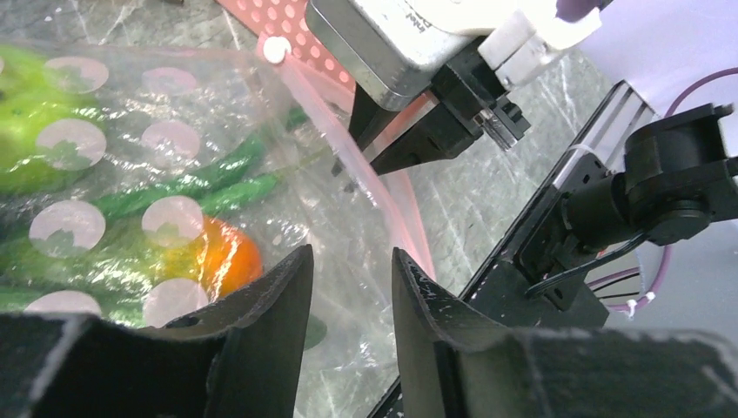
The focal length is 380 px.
Distance from the claw tips to the green apple is estimated at 16.2cm.
